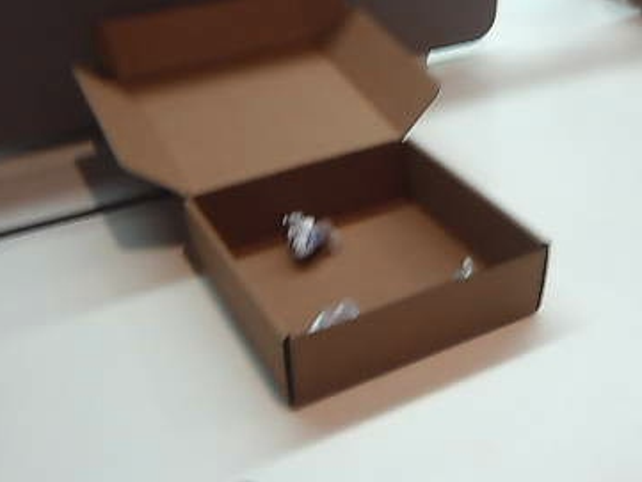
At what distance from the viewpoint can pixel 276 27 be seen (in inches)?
31.57

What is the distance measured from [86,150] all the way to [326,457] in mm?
452

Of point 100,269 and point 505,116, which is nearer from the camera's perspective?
point 100,269

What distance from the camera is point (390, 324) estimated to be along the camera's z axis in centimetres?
52.5

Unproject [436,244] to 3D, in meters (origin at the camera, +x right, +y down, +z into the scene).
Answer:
(0.096, 0.003, 0.666)

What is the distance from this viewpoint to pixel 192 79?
757mm

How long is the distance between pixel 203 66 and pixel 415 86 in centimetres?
20.9

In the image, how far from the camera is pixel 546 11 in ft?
3.584

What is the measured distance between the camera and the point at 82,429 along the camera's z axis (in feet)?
1.715

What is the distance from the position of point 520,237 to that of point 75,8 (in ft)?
1.498

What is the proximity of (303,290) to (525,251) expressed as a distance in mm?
170

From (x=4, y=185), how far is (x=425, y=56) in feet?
1.605

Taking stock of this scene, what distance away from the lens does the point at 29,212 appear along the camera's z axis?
0.724 m

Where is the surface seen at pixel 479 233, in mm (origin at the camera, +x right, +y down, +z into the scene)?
(125, -6, 634)

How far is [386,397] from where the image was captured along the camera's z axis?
1.754 ft

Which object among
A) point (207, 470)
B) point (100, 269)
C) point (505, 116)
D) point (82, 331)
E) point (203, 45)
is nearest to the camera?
point (207, 470)

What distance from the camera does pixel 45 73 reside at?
770mm

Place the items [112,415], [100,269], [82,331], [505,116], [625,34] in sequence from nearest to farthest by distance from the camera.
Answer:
1. [112,415]
2. [82,331]
3. [100,269]
4. [505,116]
5. [625,34]

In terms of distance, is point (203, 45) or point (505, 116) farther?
point (505, 116)

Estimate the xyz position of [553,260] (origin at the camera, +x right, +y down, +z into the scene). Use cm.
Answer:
(18.7, 1.6, 64.6)

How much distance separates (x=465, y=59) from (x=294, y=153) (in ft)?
1.260

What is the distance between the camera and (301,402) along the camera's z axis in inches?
20.79

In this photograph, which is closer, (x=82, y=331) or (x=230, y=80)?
(x=82, y=331)
